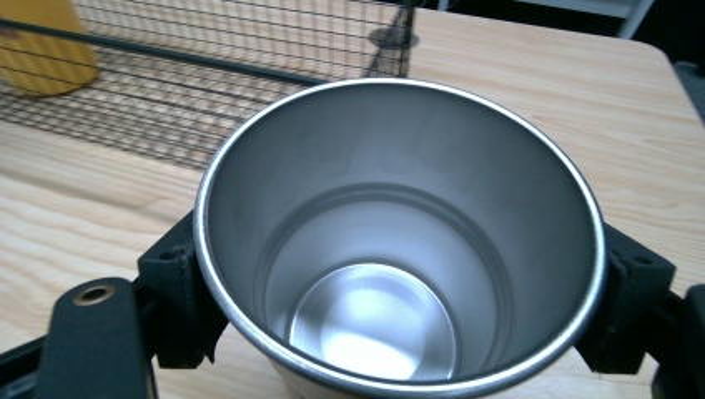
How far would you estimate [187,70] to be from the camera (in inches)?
11.79

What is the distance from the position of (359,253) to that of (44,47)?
0.912 feet

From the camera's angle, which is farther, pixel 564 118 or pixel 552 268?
pixel 564 118

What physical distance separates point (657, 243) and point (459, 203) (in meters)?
0.17

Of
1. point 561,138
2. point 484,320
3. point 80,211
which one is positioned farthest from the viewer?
point 561,138

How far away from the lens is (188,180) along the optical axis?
0.706ft

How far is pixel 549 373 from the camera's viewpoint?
0.15 metres

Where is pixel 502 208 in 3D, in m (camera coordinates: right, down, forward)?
(0.038, 0.002, 0.090)

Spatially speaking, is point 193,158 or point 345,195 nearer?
point 345,195

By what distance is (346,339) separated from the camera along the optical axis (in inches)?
4.10

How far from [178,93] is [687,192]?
0.35 metres

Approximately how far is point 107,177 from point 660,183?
1.116 ft

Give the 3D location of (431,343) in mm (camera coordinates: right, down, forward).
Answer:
(23, 42, 104)

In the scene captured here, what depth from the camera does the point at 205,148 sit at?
0.23m

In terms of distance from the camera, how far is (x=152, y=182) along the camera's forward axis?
0.702ft

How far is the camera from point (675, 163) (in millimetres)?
237

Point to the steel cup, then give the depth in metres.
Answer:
[398, 250], 0.115 metres

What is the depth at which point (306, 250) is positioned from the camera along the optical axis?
0.347 feet
